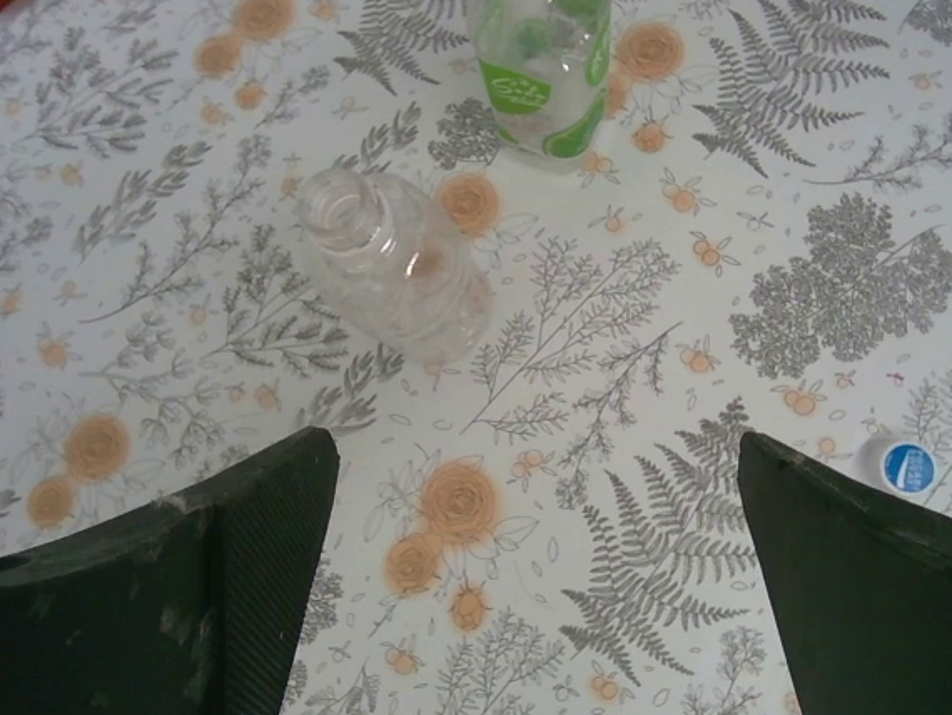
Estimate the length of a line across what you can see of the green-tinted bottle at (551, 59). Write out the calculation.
Real size ≈ 6.5 cm
Opposite edges: (476, 59), (610, 59)
Apparent size = 610 - 476 = 134 px
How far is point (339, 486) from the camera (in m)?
0.369
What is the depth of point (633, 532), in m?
0.351
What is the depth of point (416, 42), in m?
0.412
